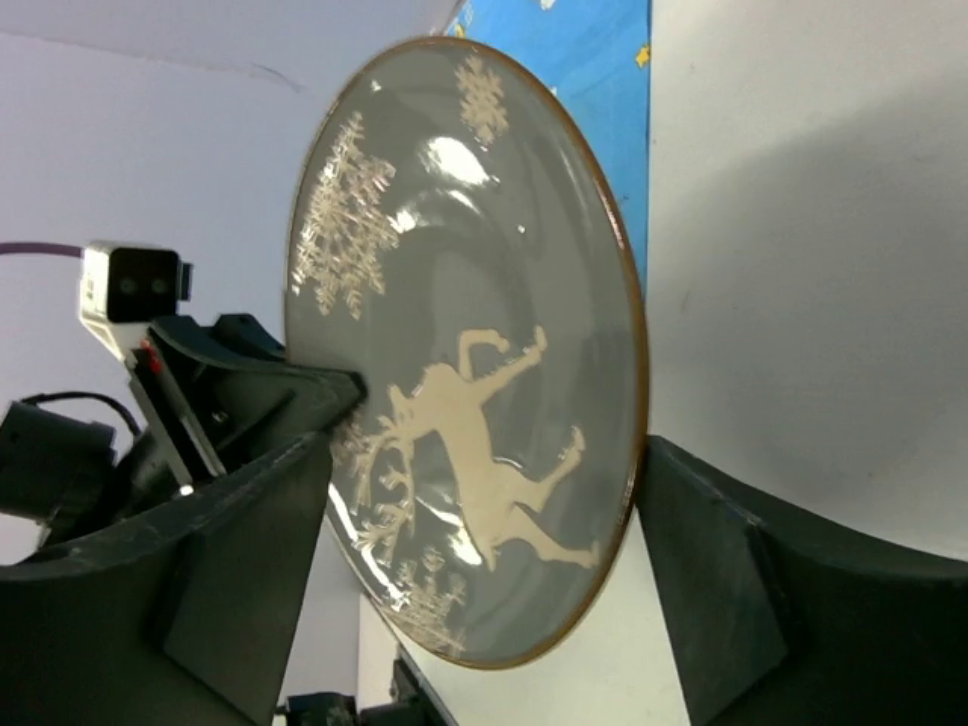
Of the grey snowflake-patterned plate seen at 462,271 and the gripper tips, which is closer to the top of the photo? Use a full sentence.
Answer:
The grey snowflake-patterned plate seen at 462,271 is nearer the top of the photo than the gripper tips.
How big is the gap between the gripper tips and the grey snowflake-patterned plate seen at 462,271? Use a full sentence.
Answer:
Measured at the fingertips, my distance to the grey snowflake-patterned plate seen at 462,271 is 7.1 centimetres.
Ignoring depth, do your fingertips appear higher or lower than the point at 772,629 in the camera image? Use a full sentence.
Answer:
In the camera image, the fingertips appear higher than the point at 772,629.
